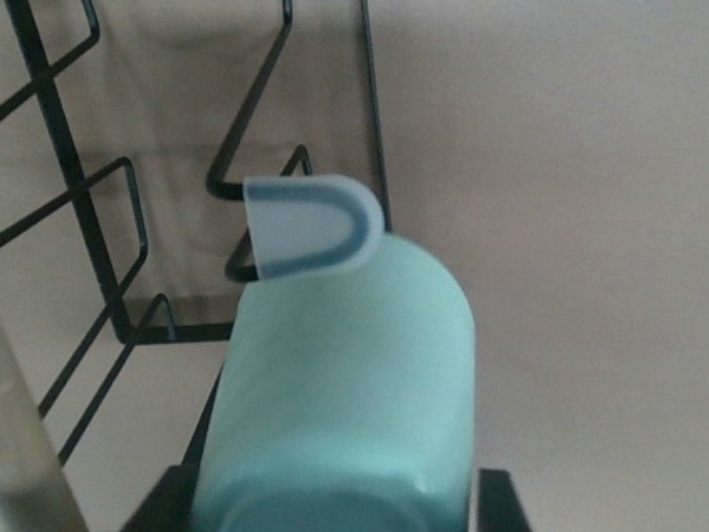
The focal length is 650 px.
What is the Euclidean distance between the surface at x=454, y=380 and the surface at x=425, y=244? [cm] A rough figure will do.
About 13 cm.
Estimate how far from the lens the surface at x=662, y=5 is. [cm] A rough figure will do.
About 23 cm.
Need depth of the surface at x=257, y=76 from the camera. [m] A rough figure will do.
About 0.25 m.
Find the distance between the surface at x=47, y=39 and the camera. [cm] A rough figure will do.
About 25 cm.
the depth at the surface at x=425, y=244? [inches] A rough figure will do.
About 11 in.
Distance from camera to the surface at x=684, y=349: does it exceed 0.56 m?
No.
